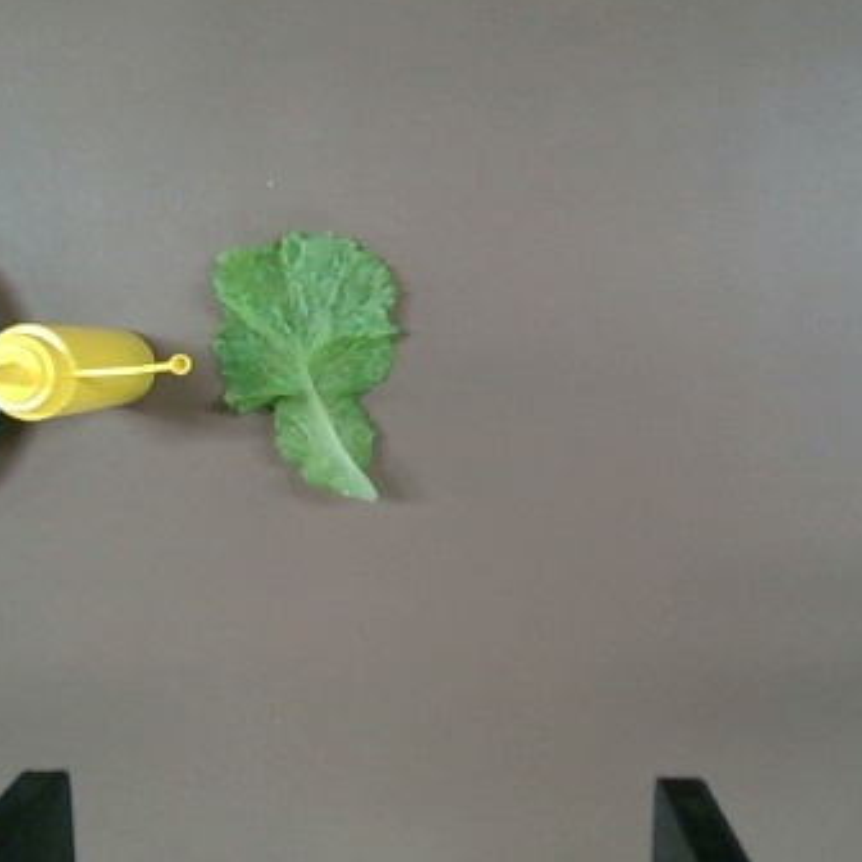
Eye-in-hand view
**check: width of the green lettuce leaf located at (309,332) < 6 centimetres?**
Nope

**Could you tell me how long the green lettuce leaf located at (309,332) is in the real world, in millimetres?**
152 millimetres

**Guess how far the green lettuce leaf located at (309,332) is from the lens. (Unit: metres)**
0.607 metres

